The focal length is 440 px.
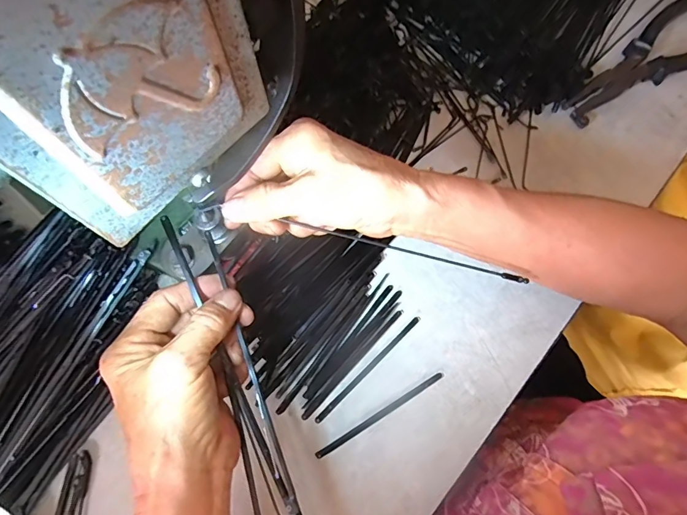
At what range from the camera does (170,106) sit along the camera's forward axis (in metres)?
0.146

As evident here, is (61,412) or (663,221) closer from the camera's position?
(663,221)

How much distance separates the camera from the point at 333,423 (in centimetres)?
29.8

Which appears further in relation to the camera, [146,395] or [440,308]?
[440,308]

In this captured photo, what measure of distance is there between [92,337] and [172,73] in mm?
222

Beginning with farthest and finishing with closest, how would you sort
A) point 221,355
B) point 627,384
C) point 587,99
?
point 627,384, point 587,99, point 221,355

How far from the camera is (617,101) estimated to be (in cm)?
37.0

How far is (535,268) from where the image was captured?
0.272 m

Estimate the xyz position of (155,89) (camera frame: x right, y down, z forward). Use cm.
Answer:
(-5.9, -5.3, 13.6)

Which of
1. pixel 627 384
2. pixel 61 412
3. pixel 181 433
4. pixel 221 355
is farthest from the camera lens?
pixel 627 384

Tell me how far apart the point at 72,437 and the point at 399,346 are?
0.228m

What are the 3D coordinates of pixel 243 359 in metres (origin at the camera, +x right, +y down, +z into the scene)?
(-0.057, 0.058, 0.250)

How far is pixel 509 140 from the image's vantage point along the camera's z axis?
0.362 metres

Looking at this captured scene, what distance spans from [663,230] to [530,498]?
171 millimetres

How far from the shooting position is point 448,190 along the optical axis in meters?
0.245

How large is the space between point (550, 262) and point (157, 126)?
22.8 centimetres

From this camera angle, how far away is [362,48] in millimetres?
376

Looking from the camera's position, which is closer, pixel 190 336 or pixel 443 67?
pixel 190 336

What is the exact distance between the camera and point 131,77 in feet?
0.414

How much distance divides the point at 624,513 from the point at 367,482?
0.489 feet

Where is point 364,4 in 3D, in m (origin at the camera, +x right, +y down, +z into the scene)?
(0.019, -0.228, 0.394)

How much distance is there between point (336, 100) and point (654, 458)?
31.0 cm

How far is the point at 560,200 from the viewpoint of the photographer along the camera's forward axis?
264 millimetres
